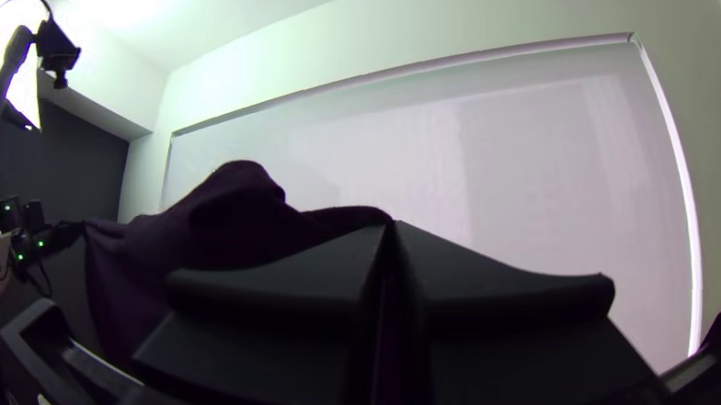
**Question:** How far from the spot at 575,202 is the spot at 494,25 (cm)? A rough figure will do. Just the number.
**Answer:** 57

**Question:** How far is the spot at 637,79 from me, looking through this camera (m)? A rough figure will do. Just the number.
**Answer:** 0.58

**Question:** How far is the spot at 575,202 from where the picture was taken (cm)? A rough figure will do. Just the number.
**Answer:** 64

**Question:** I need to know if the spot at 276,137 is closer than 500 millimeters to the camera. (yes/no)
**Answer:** no

